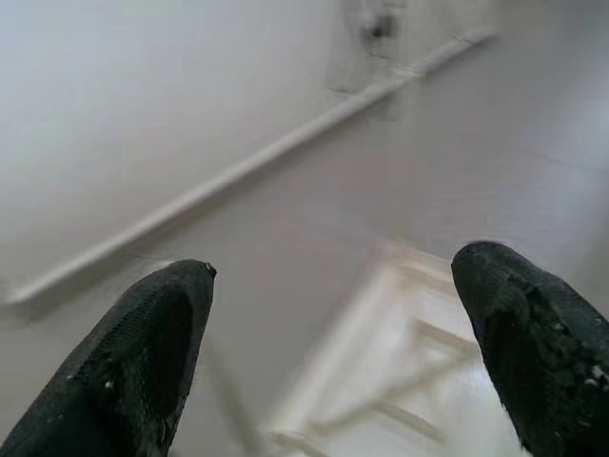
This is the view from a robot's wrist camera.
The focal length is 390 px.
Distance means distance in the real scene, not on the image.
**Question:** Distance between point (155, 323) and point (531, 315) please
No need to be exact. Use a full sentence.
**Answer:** The real-world distance between point (155, 323) and point (531, 315) is approximately 3 in.

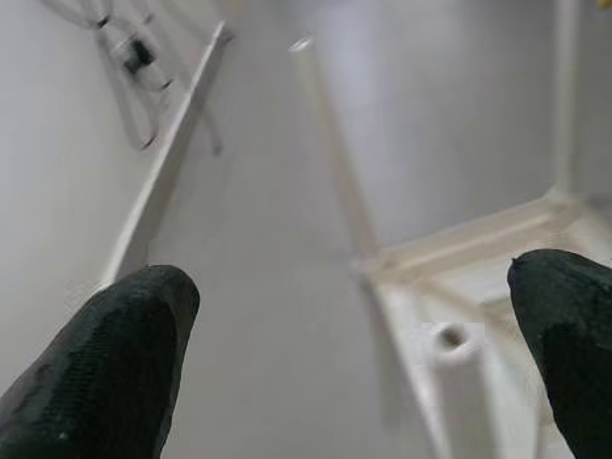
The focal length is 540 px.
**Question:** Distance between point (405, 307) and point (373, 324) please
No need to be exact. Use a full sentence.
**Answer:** The real-world distance between point (405, 307) and point (373, 324) is approximately 2 in.

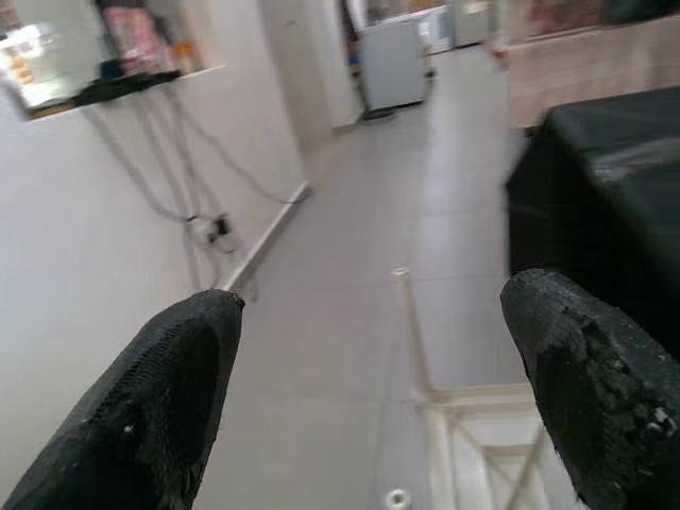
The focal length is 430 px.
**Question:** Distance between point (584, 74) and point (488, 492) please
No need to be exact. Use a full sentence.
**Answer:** The real-world distance between point (584, 74) and point (488, 492) is approximately 41 in.

